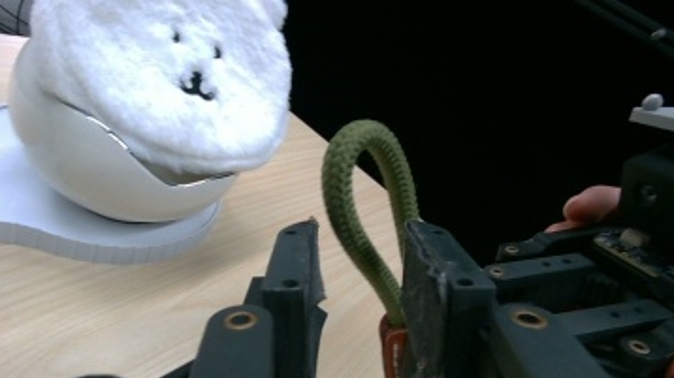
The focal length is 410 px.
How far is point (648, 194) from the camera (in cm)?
16.2
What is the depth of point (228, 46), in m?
0.249
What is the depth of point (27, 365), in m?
0.185
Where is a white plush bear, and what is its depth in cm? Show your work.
Location: (170, 66)
Edges: (42, 87), (288, 87)
Size in pixels = 288 − 42 = 246 px
Physical size ≈ 14.0 cm
Distance = focal length × physical size / size in pixels = 410 × 14.0 / 246 = 23.3 cm
